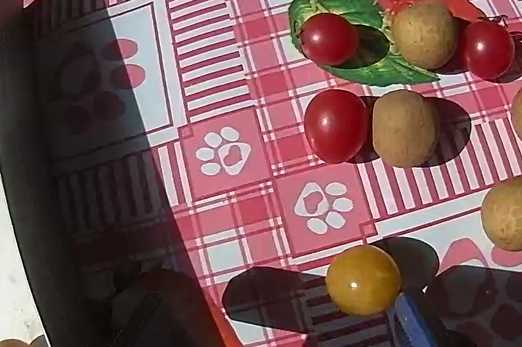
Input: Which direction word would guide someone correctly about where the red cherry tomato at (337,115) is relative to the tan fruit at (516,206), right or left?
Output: left
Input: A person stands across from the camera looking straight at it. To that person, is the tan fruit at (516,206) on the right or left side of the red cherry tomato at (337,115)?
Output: left
